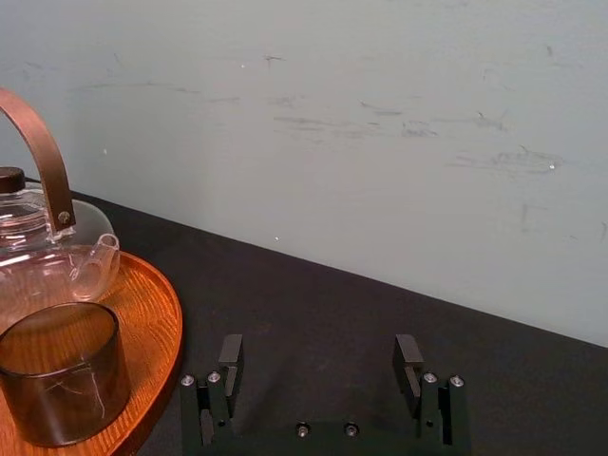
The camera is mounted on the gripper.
<question>Determine whether point (482, 249) is positioned at a distance of less than 20 centimeters from the camera. True or false?</question>
<answer>false</answer>
<question>Depth of point (289, 338) from the viewer (cm)? No need to be exact.</question>
<answer>I'd say 32 centimeters.</answer>
<question>What's the depth of point (490, 20) in this frame (cm)? No need to be exact.</question>
<answer>About 30 centimeters from the camera.</answer>
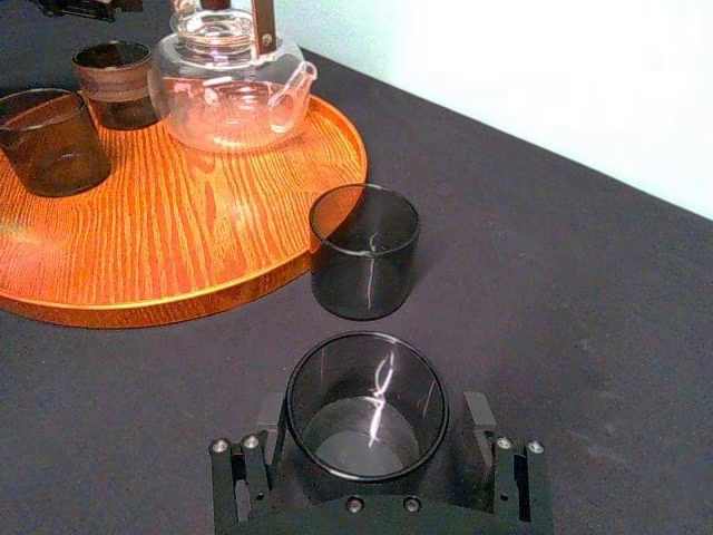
<question>Determine whether point (479, 226) is positioned at a distance of less than 80 centimeters from the camera. True or false?</question>
<answer>true</answer>
<question>Depth of point (403, 73) from the viewer (cm)? No need to be exact.</question>
<answer>I'd say 51 centimeters.</answer>
<question>What's the depth of point (193, 351) in this frame (cm)? No need to be exact.</question>
<answer>About 25 centimeters from the camera.</answer>
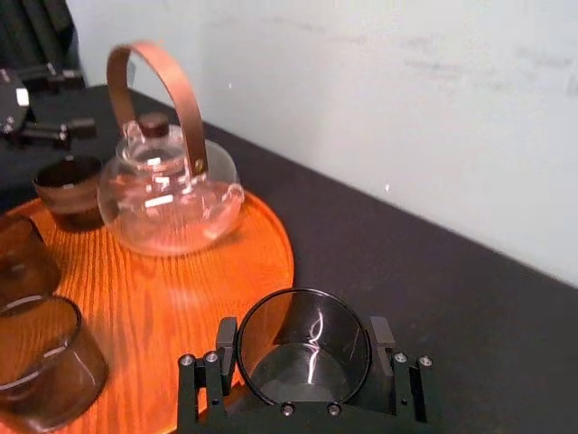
<question>Determine whether point (329, 396) is positioned at a distance of less than 40 centimeters from the camera. True or false?</question>
<answer>true</answer>
<question>Depth of point (403, 397) from the viewer (cm)? No need to be exact.</question>
<answer>I'd say 14 centimeters.</answer>
<question>What's the depth of point (377, 266) in this frame (cm)? No need to be exact.</question>
<answer>About 35 centimeters from the camera.</answer>
